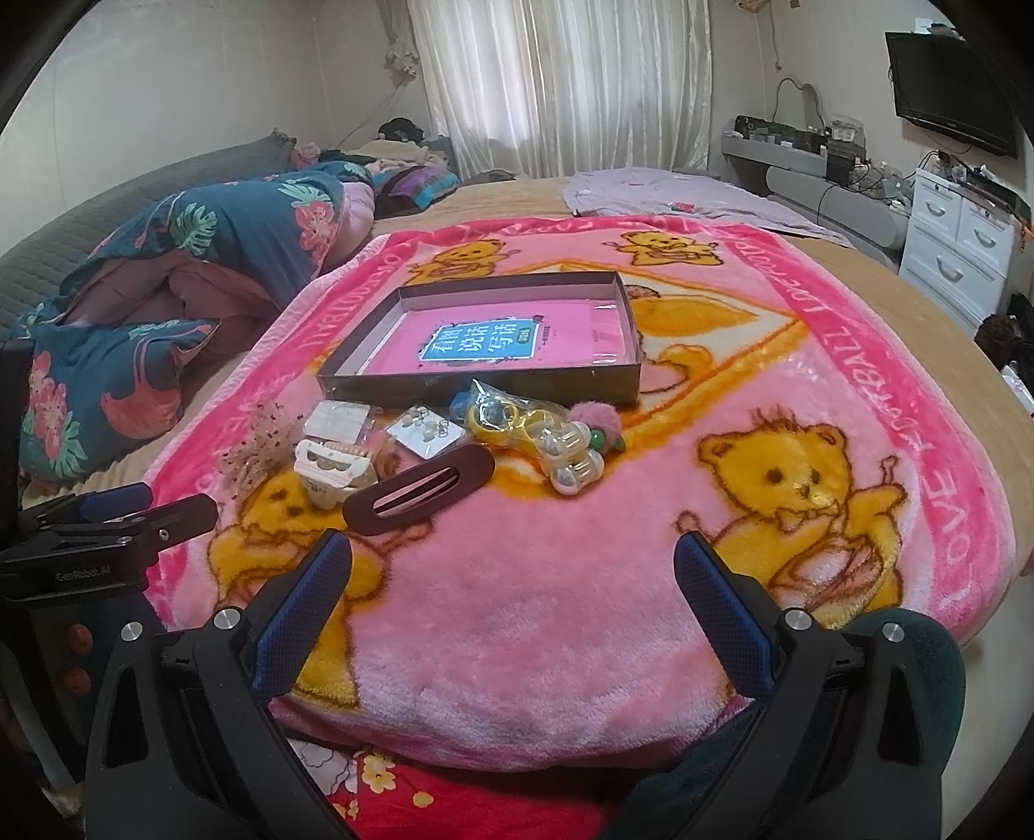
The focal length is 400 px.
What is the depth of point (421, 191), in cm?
127.4
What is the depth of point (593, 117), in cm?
209.7
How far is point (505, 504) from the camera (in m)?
0.255
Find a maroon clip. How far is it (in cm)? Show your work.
Position in the image: (404, 500)
Opposite edges: (410, 469), (431, 515)
Size in pixels = sqrt((431 - 410)**2 + (515 - 469)**2) = 51 px
Real size ~ 3.3 cm
Distance = focal length * real size / size in pixels = 400 * 3.3 / 51 = 25.9 cm
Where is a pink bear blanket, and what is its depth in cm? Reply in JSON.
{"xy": [525, 628], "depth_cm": 20.0}
